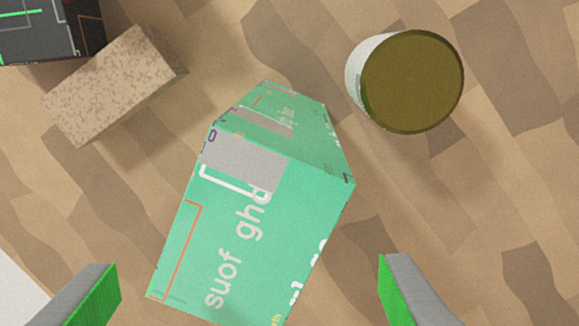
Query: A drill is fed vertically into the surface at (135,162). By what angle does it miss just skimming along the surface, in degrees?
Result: 90 degrees
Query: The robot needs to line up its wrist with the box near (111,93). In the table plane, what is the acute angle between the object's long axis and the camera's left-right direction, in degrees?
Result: 34 degrees
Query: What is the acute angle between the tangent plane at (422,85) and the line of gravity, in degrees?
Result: 90 degrees
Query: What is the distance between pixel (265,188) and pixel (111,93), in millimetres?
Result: 248 mm
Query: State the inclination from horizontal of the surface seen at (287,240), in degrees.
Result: 0 degrees
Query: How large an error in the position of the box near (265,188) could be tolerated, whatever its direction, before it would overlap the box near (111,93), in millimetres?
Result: 70 mm
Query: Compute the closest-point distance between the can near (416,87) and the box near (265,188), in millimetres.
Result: 26 mm
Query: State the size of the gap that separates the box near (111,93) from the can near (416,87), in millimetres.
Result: 151 mm
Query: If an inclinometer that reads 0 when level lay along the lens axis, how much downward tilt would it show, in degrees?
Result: 73 degrees
